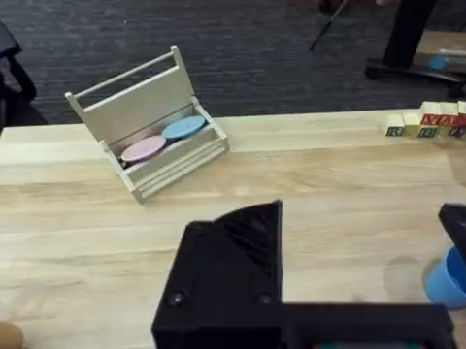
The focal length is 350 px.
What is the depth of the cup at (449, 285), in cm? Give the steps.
Physical size ≈ 6.5 cm
Edge pixels: (437, 264), (462, 307)
Size in the image = sqrt((462 - 437)^2 + (307 - 264)^2) = 50 px
Depth = focal length * physical size / size in the image = 350 * 6.5 / 50 = 45.5 cm
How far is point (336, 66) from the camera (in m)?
2.103
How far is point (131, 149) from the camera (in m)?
0.619
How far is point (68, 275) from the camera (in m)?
0.540
